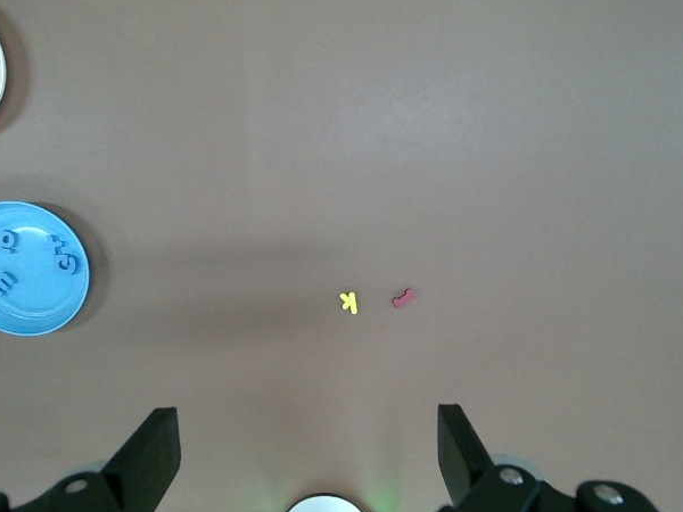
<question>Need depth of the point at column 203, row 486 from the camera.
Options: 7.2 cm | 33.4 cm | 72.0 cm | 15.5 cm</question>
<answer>72.0 cm</answer>
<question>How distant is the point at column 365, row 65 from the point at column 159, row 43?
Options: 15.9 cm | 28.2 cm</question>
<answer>28.2 cm</answer>
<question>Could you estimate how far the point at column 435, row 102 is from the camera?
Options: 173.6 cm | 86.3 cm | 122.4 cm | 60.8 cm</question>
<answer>60.8 cm</answer>
